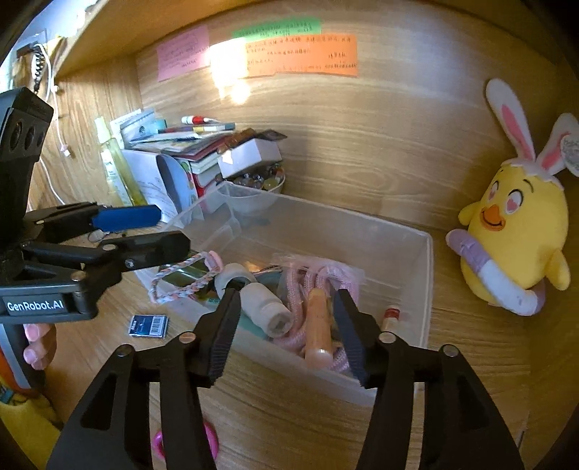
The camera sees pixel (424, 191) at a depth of 11.1 in.
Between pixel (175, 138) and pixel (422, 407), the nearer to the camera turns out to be pixel (422, 407).
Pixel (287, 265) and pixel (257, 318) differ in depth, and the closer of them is pixel (257, 318).
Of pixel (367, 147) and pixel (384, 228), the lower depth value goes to pixel (384, 228).
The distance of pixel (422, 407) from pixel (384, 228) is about 7.2 in.
